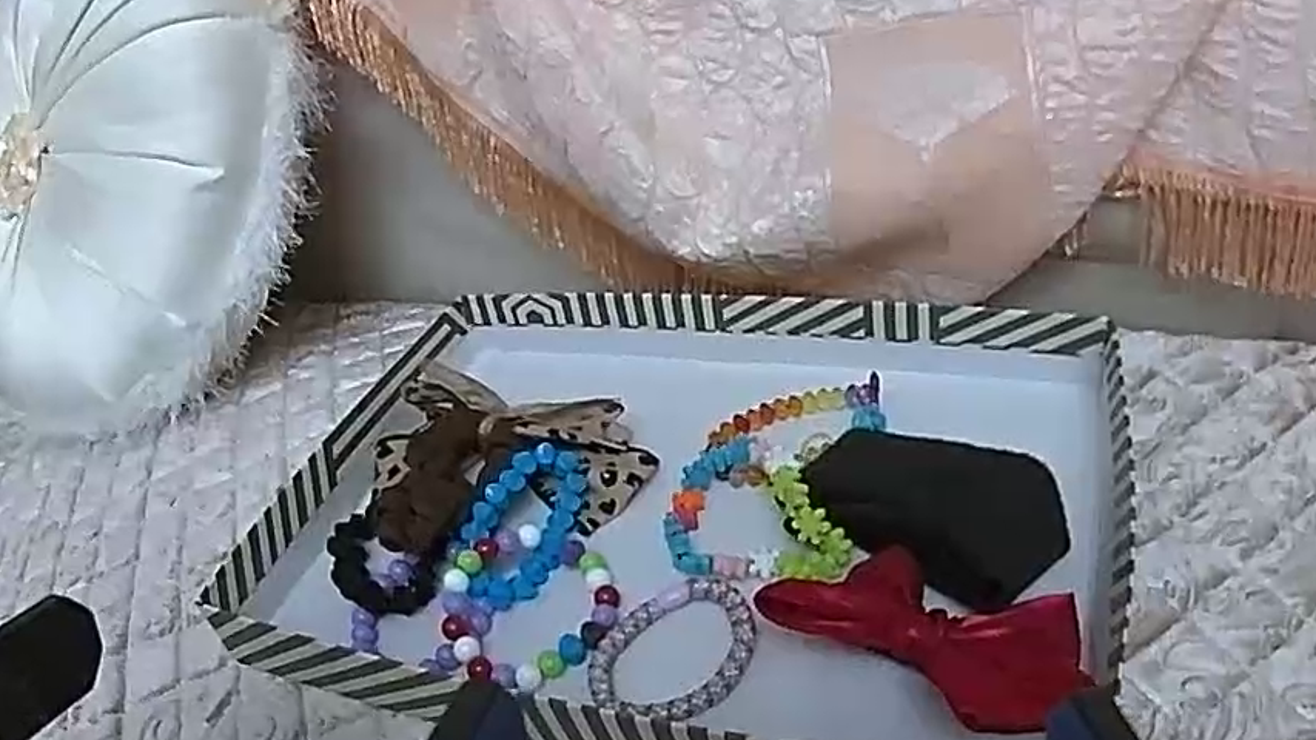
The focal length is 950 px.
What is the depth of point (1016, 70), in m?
0.37
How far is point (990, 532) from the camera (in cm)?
30.0
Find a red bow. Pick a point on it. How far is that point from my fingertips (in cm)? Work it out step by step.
Where the fingertips would meet: pixel (787, 714), depth ≈ 12.9 cm
Red bow: pixel (942, 635), depth ≈ 28.4 cm
Ahead = object depth − fingertip depth = 28.4 − 12.9 = 15.5 cm
Right of the fingertips ≈ 4.9 cm
Down from the fingertips ≈ 1.9 cm
Straight-line distance = √(ahead² + right² + down²) = √(15.5² + 4.9² + 1.9²) = 16.4 cm
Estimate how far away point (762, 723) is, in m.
0.29
